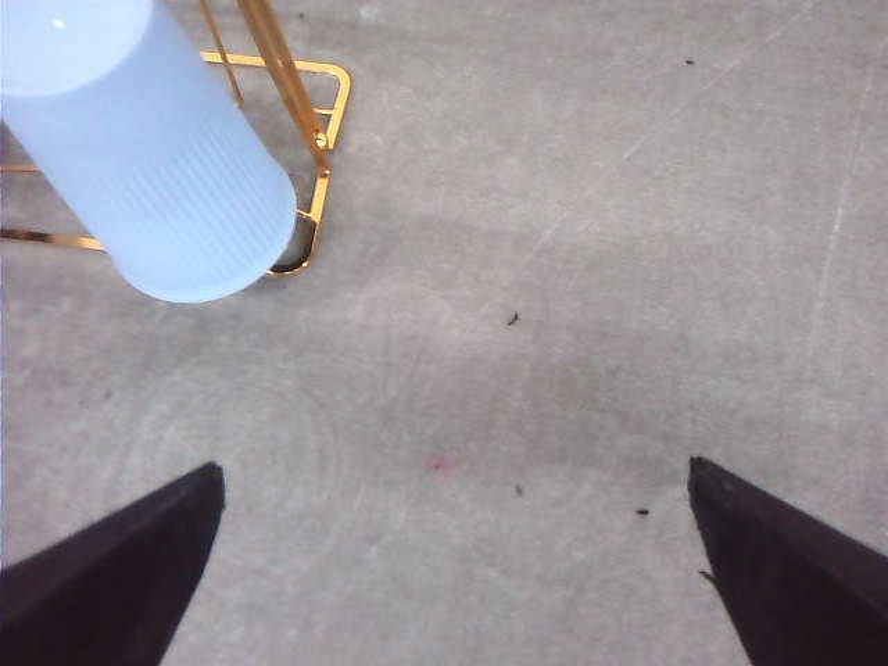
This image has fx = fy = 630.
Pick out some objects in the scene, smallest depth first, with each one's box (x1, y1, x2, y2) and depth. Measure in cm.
1. light blue cup: [0, 0, 296, 302], 18.1 cm
2. gold wire rack: [0, 0, 351, 276], 31.1 cm

